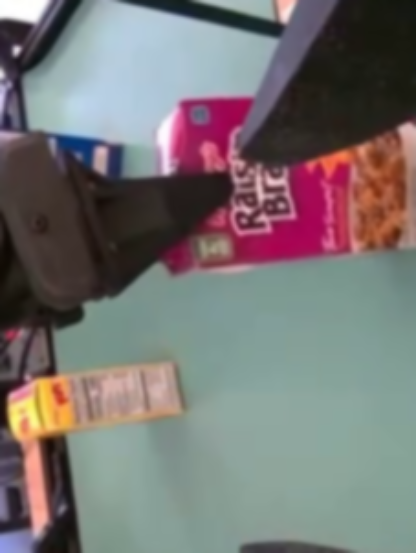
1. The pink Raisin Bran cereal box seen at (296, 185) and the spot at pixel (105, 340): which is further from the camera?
the spot at pixel (105, 340)
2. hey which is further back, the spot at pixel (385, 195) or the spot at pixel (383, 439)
the spot at pixel (383, 439)
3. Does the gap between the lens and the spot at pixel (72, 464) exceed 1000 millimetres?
no
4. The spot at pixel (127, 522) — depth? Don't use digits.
six hundred four millimetres
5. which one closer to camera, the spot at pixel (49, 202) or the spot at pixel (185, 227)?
the spot at pixel (49, 202)
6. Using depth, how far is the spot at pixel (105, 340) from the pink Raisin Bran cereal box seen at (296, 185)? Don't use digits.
three hundred ninety-one millimetres
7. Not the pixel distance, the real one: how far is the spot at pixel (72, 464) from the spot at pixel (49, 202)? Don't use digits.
five hundred fifty-nine millimetres
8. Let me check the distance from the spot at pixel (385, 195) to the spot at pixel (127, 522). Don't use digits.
four hundred forty-two millimetres
